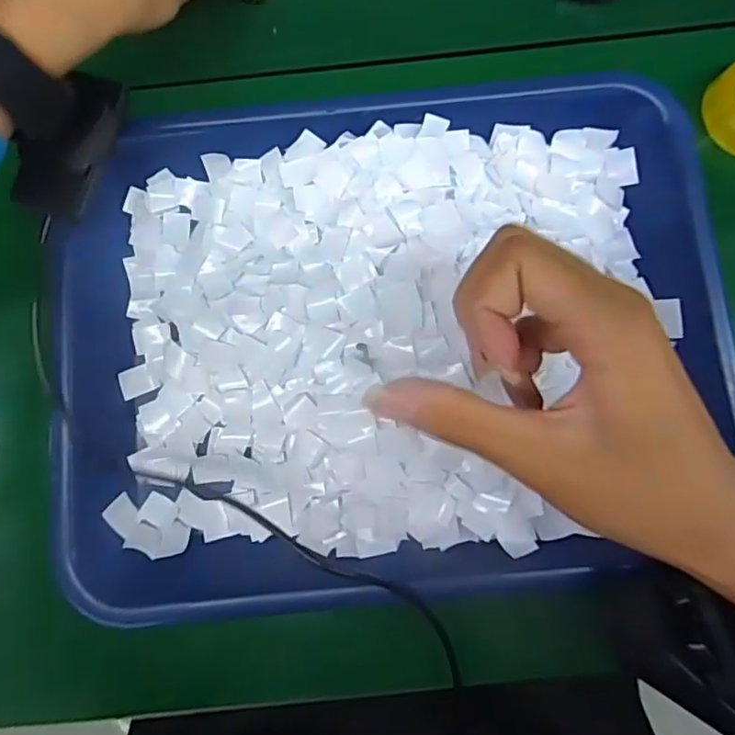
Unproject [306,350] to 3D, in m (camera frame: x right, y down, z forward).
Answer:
(-0.032, -0.010, 0.304)

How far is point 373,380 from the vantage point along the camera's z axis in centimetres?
29.6

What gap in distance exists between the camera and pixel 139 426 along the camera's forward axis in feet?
1.033

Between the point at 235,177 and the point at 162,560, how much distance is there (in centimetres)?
20.3

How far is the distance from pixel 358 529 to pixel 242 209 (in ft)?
0.589

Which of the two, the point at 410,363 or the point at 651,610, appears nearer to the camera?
the point at 651,610

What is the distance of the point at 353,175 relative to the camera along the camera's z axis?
0.297m

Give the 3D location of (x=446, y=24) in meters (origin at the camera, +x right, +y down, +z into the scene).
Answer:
(0.059, -0.256, 0.396)

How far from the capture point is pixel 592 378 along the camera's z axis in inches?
7.10

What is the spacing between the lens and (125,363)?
1.020ft

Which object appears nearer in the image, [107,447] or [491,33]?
[107,447]

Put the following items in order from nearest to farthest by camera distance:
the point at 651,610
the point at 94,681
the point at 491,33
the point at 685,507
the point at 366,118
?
the point at 685,507
the point at 651,610
the point at 366,118
the point at 94,681
the point at 491,33

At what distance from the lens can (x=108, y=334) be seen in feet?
1.003

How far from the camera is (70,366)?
0.290 meters

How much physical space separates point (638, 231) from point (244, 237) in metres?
0.217

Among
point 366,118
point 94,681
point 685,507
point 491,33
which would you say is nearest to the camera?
point 685,507

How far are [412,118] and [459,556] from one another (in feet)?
0.732

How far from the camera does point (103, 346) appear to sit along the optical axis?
11.93 inches

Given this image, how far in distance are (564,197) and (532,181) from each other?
2.0 cm

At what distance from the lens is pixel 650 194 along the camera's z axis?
1.000 ft

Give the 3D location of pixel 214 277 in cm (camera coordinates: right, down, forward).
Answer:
(-8.5, -5.1, 31.3)

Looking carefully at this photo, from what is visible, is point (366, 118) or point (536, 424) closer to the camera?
point (536, 424)

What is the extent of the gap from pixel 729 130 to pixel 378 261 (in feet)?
0.716
